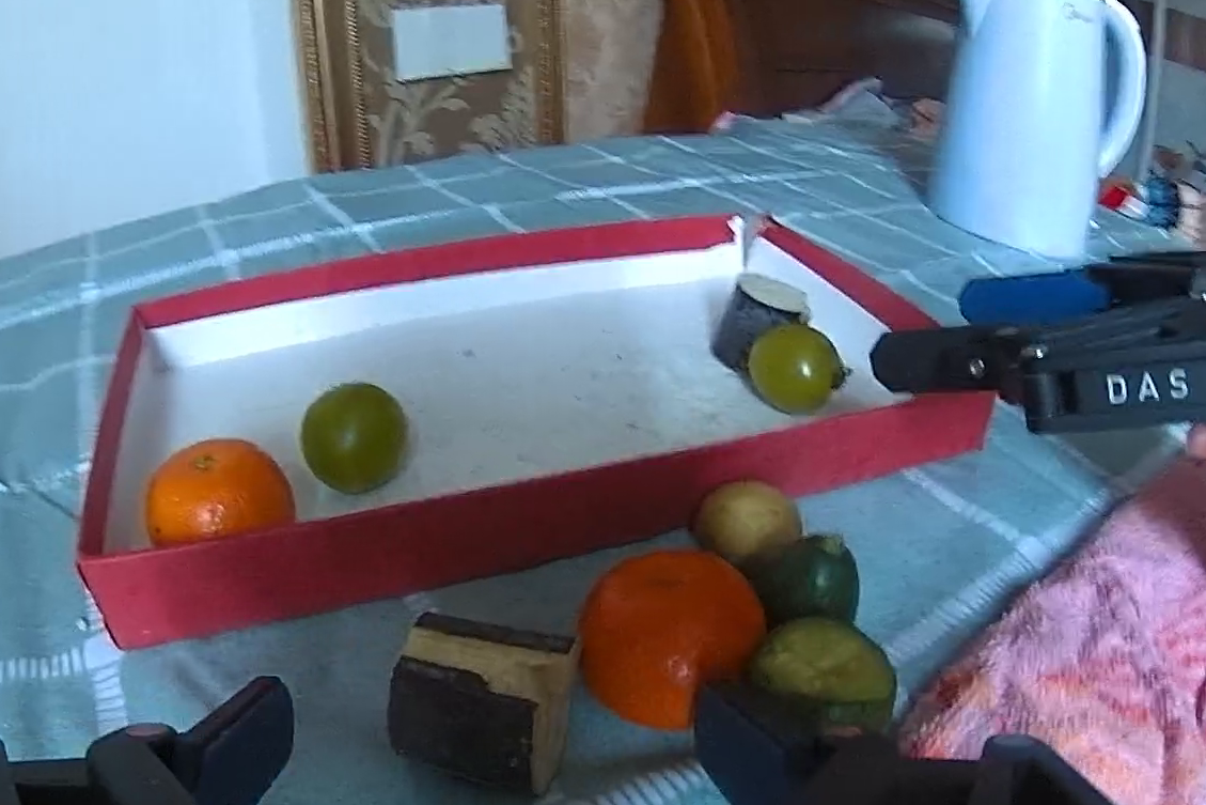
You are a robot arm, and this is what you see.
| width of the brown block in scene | 37 mm |
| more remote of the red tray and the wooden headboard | the wooden headboard |
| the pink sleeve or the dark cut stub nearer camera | the pink sleeve |
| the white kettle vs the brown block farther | the white kettle |
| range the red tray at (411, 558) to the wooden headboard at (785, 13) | 1442 mm |
